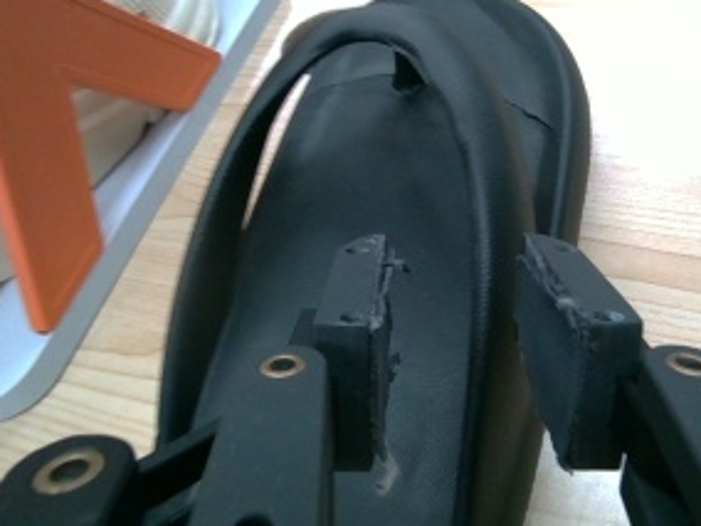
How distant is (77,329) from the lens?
0.677ft

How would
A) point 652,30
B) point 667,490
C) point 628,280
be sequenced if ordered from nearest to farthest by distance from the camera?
point 667,490 < point 628,280 < point 652,30

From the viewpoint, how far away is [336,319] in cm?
7.6

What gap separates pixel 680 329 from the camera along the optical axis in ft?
0.492

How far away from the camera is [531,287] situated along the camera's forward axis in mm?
89

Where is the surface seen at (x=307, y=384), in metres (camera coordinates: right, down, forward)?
(-0.005, 0.015, 0.069)

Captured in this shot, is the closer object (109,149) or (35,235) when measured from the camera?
(35,235)

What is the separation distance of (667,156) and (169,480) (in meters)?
0.187

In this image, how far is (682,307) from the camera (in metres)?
0.153

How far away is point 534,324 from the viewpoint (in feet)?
0.288

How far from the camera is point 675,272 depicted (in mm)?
158

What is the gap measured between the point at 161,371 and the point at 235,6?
19.6 centimetres

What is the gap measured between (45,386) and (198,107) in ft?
0.422

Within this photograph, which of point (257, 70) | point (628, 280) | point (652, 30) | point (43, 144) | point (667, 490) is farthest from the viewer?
point (257, 70)

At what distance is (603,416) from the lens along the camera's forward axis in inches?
2.81

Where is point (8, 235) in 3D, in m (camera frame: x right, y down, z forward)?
(-0.107, -0.009, 0.181)

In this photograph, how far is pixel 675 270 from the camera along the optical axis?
15.9 centimetres

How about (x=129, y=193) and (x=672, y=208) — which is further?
(x=129, y=193)

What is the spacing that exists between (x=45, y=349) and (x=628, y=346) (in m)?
0.191

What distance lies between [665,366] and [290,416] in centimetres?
4.8

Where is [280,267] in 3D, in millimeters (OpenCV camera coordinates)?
(-24, 2, 191)

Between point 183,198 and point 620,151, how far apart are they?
175 mm

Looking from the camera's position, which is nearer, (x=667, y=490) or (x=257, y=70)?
(x=667, y=490)
